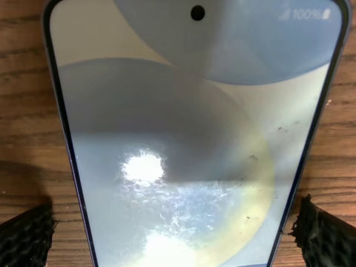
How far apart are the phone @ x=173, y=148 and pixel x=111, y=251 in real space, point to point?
approximately 2.1 in
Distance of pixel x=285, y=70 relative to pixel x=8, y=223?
approximately 3.6 in
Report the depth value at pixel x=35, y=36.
approximately 2.5 in
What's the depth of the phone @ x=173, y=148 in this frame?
approximately 3.0 in
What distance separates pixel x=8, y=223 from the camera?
approximately 2.7 in
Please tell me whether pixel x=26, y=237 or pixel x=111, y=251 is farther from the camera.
pixel x=111, y=251
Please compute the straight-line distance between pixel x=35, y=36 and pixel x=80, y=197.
approximately 2.1 in
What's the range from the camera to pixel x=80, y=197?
approximately 3.3 in
